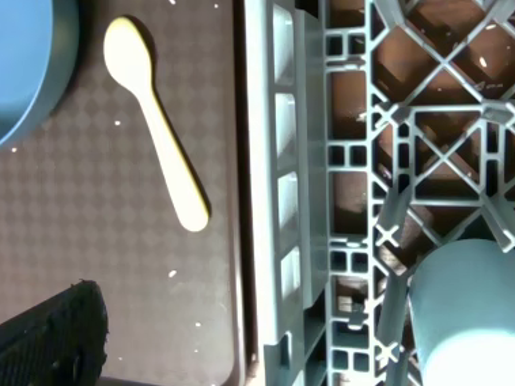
For a grab at the centre of this view, which way should the robot correct to get the brown tray seen at 53,218, left or right?
a) left
b) right
Answer: a)
Which way should I slide the crop box to centre the brown tray seen at 53,218, right or left?
a) right
b) left
Answer: b)
